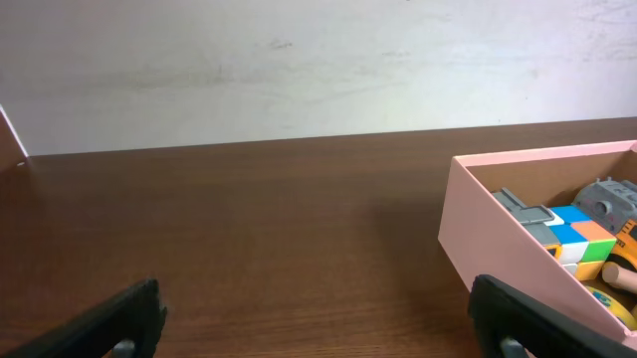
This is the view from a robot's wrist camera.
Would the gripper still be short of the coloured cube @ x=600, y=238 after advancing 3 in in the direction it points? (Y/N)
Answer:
Y.
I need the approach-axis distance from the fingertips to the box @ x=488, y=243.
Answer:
14.0 cm.
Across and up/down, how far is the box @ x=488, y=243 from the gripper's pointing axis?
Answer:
Right 13.6 cm / down 8.8 cm.
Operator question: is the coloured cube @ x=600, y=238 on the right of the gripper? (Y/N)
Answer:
Y.
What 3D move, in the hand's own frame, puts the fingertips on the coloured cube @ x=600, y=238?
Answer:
Right 24.0 cm / down 9.2 cm / forward 15.3 cm.
